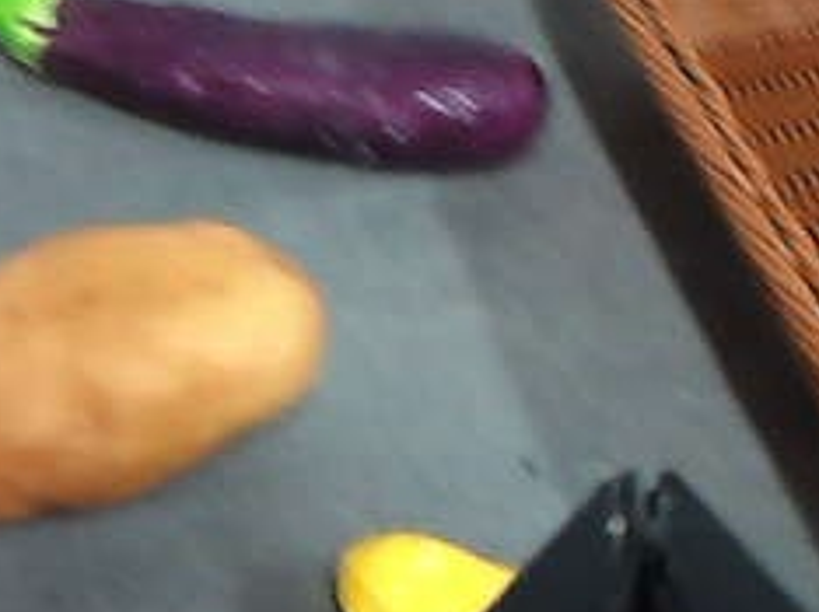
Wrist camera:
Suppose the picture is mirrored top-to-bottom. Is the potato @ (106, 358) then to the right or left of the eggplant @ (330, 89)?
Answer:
Left.
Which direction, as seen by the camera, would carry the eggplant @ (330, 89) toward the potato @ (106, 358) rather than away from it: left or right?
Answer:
Left.
